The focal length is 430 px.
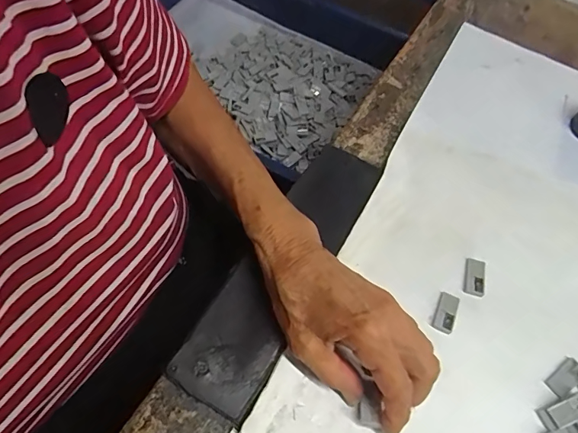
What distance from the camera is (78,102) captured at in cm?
23.3

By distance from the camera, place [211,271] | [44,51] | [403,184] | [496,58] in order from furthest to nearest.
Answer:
[496,58] > [211,271] > [403,184] > [44,51]

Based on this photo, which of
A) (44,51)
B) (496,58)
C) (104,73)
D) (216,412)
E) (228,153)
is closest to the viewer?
(44,51)

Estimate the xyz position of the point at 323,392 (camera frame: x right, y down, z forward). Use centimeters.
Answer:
(2.2, 11.4, 27.8)

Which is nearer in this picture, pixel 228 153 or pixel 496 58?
pixel 228 153

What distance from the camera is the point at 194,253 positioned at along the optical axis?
1.337 feet

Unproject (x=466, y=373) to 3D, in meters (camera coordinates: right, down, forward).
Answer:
(0.120, 0.107, 0.292)

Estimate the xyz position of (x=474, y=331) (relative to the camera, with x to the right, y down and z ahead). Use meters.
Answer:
(0.132, 0.082, 0.306)

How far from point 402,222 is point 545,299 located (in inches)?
4.62

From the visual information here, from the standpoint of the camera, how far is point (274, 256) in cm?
26.0

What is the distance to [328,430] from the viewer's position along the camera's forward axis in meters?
0.267

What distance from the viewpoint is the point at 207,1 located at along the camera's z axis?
2.389 ft

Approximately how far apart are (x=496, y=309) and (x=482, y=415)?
0.244 feet

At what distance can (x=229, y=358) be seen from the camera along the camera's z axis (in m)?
0.272

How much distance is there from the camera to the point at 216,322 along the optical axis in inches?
11.16

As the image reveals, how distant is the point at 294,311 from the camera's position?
247mm

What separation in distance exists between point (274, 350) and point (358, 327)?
0.235ft

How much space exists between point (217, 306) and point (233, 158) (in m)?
0.102

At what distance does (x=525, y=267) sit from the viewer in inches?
13.14

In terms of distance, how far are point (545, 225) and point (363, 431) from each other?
0.219 m

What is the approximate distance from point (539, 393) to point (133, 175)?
0.301m

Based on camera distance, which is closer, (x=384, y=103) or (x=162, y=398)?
(x=162, y=398)

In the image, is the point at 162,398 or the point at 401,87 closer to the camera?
the point at 162,398
